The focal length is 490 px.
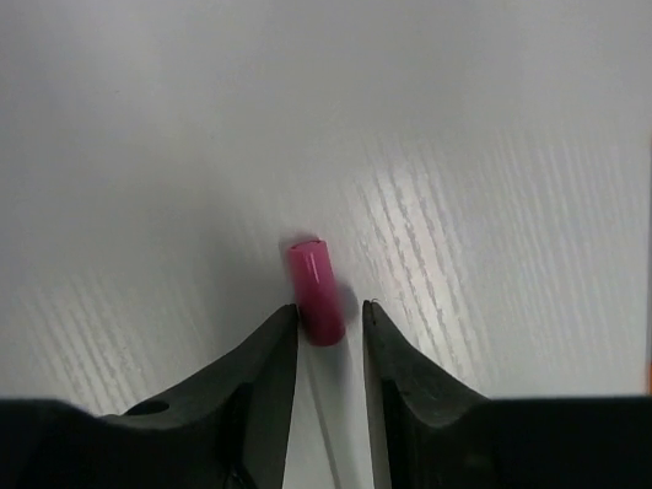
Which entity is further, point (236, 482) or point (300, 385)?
point (300, 385)

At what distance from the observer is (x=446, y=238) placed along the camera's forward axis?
159mm

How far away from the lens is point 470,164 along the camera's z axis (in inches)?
6.19

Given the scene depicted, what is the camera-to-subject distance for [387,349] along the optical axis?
10.3cm

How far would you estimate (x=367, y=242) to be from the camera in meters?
0.153

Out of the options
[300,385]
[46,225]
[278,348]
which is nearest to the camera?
[278,348]

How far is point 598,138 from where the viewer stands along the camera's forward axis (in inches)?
6.56

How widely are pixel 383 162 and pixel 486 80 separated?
0.043 m

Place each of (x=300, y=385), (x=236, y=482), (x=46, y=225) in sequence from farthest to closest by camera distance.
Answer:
1. (x=300, y=385)
2. (x=46, y=225)
3. (x=236, y=482)

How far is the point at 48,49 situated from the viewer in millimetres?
125

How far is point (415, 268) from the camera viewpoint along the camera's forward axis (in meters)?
0.158

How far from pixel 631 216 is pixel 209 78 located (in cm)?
15.5

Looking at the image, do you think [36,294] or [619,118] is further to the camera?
[619,118]

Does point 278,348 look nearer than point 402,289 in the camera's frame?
Yes

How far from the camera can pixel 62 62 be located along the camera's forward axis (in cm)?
12.6

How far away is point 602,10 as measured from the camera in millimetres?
159

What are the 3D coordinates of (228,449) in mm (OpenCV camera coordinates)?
(-14, 29, 68)

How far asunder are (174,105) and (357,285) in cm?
7.5

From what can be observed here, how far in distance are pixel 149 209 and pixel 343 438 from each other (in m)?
0.096

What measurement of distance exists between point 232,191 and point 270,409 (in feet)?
0.218

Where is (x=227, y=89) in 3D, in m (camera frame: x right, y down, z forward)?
(-0.027, -0.043, 0.137)

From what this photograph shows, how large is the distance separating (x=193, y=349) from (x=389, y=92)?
0.319 ft

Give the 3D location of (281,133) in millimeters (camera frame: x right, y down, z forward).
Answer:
(-13, -32, 142)
